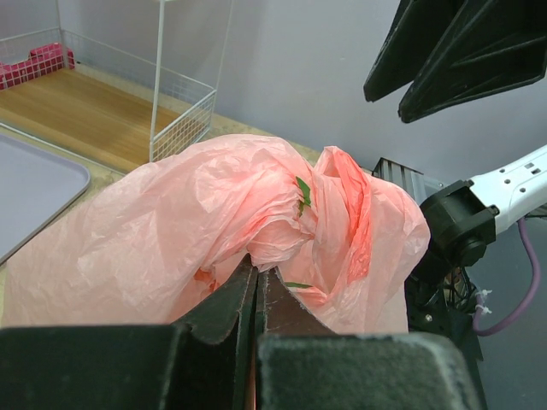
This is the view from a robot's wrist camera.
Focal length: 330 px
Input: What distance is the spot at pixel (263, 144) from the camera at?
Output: The spot at pixel (263, 144) sits 126 mm from the camera.
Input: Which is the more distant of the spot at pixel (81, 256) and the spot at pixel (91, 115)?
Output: For the spot at pixel (81, 256) versus the spot at pixel (91, 115), the deeper object is the spot at pixel (91, 115).
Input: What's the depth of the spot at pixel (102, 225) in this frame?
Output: Looking through the camera, the spot at pixel (102, 225) is about 131 mm away.
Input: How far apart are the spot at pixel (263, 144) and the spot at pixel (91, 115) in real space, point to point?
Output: Measured in 3D, the distance from the spot at pixel (263, 144) to the spot at pixel (91, 115) is 526 mm.
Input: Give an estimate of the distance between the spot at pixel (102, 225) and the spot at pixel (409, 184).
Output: The distance of the spot at pixel (102, 225) from the spot at pixel (409, 184) is about 646 mm.
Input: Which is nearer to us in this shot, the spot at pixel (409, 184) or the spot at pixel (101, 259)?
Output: Comparing the spot at pixel (409, 184) with the spot at pixel (101, 259), the nearer to the camera is the spot at pixel (101, 259).
